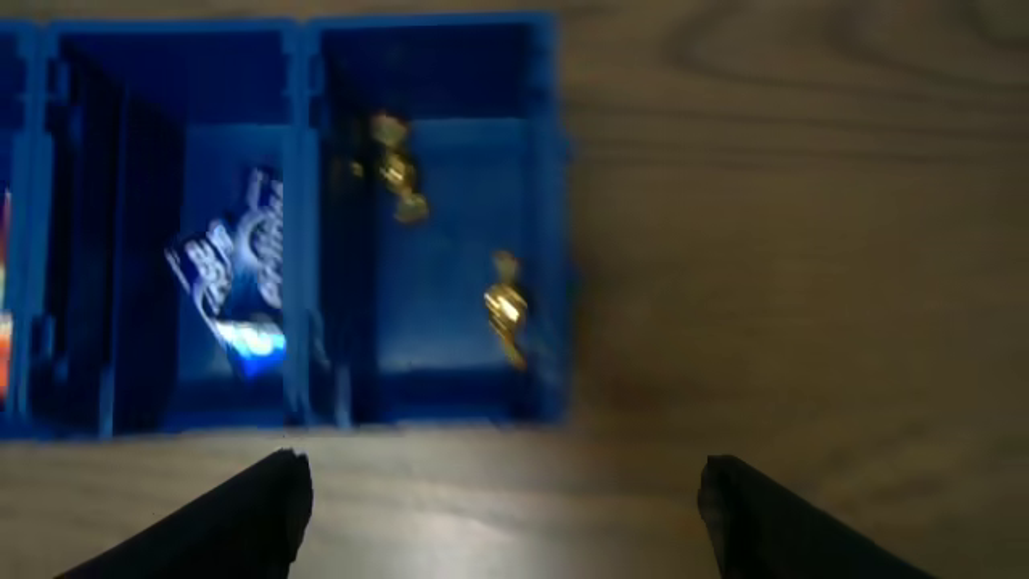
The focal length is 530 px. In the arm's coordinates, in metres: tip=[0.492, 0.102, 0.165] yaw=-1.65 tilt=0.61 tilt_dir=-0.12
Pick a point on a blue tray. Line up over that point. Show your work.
Blue tray: pixel (402, 351)
Where the gripper would land: (504, 392)
Offset right in the picture ~ -0.053 m
Offset up in the picture ~ 0.020 m
Picture right, in the arm's axes = (cos(yaw), sin(yaw)) = (cos(-1.65), sin(-1.65)) = (-0.079, -0.997)
Picture up, in the arm's axes = (-sin(yaw), cos(yaw)) = (0.997, -0.079)
Move = offset right * picture right + offset up * picture up = -0.053 * (-0.079, -0.997) + 0.020 * (0.997, -0.079) = (0.024, 0.051) m
Goal = tip + move = (0.492, 0.102) + (0.024, 0.051) = (0.516, 0.153) m
Length of the move = sqrt(0.024**2 + 0.051**2) = 0.056 m
Lined up before the move (within 0.02 m)? 0.056 >= 0.02, so no
